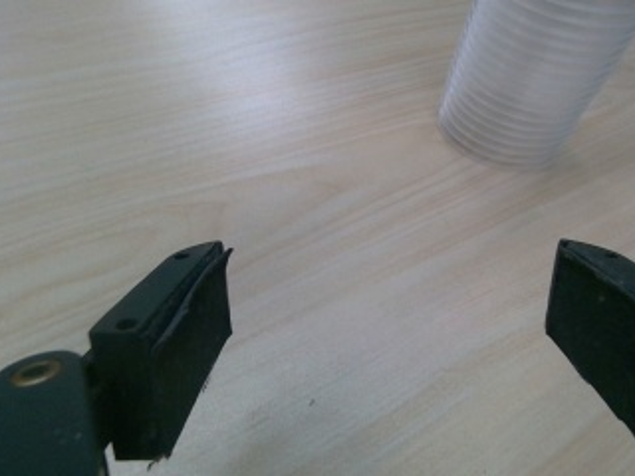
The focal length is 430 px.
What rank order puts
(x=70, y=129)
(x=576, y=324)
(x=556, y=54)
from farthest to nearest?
(x=70, y=129) → (x=556, y=54) → (x=576, y=324)

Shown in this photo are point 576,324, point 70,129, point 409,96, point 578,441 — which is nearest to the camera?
point 576,324

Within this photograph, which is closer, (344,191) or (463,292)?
(463,292)

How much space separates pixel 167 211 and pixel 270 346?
7.6 cm

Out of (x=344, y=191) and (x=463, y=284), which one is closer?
(x=463, y=284)

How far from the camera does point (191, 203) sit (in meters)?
0.19

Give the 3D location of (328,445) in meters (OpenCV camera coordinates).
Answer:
(0.004, 0.066, 0.136)

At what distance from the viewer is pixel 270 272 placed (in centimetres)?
17.3

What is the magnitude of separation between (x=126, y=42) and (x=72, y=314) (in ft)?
0.58

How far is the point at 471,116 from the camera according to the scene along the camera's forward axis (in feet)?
0.68

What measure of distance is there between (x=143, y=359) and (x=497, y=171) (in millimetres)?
197

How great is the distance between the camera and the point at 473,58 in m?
0.19

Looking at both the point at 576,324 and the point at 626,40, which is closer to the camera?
the point at 576,324

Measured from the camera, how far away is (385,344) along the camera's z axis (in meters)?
0.16

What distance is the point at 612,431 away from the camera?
0.463ft

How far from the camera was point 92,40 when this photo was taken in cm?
26.1

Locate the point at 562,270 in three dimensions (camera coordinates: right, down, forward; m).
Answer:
(0.053, 0.007, 0.089)

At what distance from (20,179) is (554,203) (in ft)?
0.81

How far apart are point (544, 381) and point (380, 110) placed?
15.9 cm

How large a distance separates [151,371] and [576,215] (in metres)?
0.20

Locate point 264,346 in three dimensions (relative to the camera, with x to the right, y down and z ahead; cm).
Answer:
(-1.8, 3.8, 15.5)

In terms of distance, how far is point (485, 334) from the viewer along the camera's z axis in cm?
16.1

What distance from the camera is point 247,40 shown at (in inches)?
10.69
